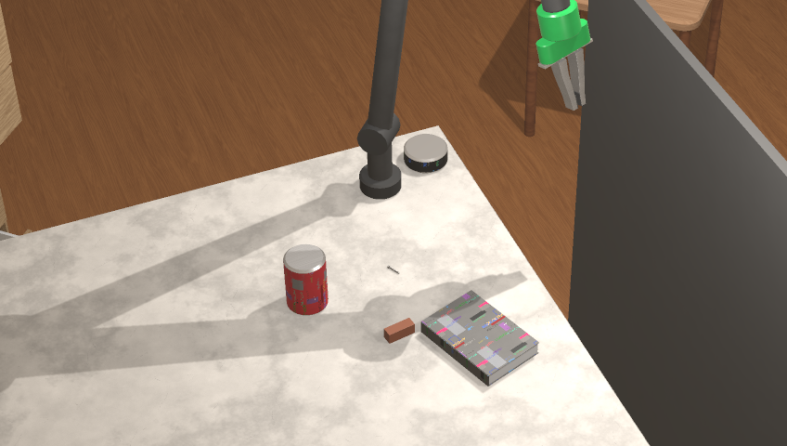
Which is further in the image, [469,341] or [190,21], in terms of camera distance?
[190,21]

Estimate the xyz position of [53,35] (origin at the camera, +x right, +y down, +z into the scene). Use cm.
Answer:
(-96.2, -52.9, 502.4)

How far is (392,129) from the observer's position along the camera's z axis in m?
3.278

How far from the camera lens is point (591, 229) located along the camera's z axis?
378.1 cm

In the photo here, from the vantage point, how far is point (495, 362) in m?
3.001

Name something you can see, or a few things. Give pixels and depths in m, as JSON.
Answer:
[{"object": "can", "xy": [305, 279], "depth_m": 3.067}]

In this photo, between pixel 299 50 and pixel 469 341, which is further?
pixel 299 50

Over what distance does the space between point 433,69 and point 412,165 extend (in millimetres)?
1499

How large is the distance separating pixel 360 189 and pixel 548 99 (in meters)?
1.491

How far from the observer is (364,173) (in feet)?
11.033

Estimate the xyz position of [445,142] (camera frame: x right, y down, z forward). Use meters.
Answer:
(0.099, -0.155, 3.427)

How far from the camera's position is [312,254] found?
3088 mm

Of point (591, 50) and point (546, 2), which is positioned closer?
point (546, 2)

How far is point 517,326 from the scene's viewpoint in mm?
3064

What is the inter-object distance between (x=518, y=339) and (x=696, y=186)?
471 millimetres

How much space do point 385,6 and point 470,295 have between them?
0.525 metres

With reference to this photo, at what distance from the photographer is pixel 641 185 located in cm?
346.7

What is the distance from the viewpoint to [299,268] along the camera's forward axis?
3062 millimetres
